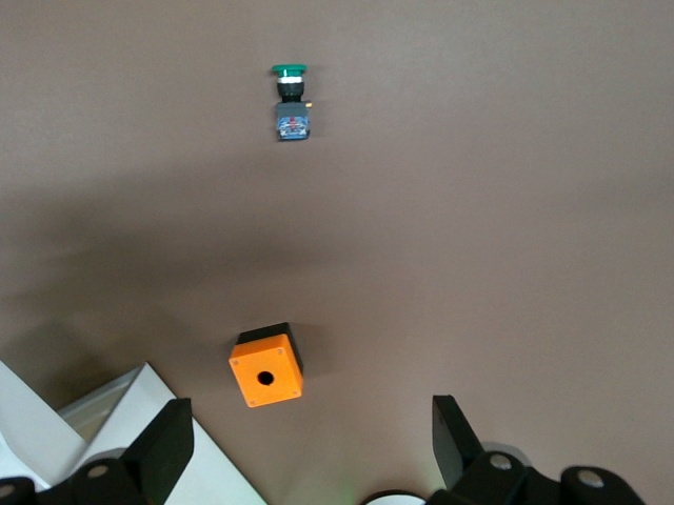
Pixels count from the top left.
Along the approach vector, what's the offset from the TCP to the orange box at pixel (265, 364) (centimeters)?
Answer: 33 cm
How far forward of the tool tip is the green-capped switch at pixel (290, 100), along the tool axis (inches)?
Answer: 12 in
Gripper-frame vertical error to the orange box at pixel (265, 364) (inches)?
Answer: 5 in down
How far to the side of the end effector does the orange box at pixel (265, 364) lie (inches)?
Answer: 3 in to the left
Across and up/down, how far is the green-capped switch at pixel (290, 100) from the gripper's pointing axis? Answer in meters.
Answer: 0.04 m to the left, 0.19 m up
